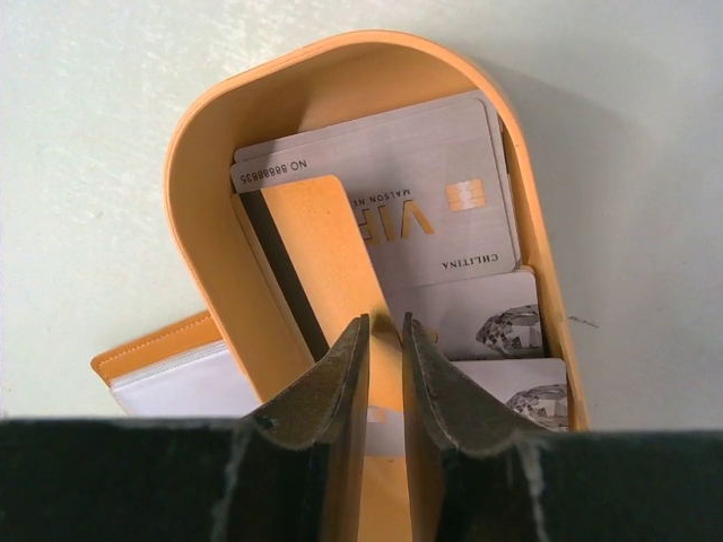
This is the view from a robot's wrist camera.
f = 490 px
the point at <9, 291> or the point at <591, 360> farther away = The point at <9, 291>.
the point at <118, 75> or the point at <358, 75> farther away = The point at <118, 75>.
the point at <472, 38> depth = 140 mm.
the point at <623, 215> z distance from camera = 148 mm.
camera depth of the point at <629, 210> = 147 mm.
